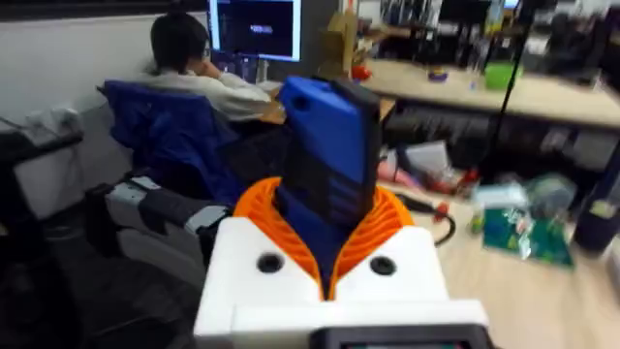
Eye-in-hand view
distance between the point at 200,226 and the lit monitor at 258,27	1.662 meters
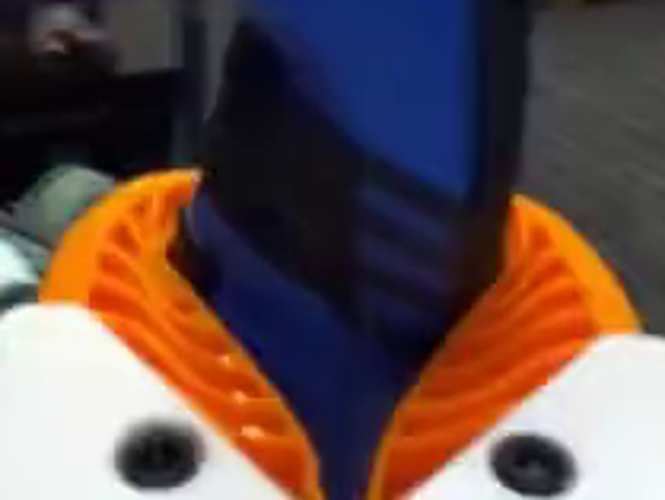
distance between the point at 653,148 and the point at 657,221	0.491 meters
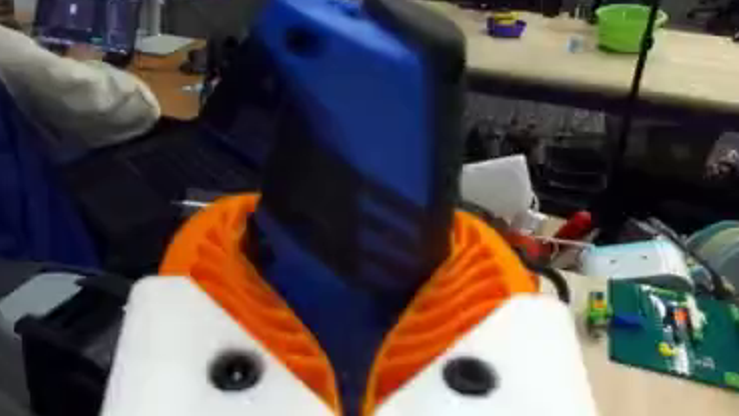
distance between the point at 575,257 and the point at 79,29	1.401 meters
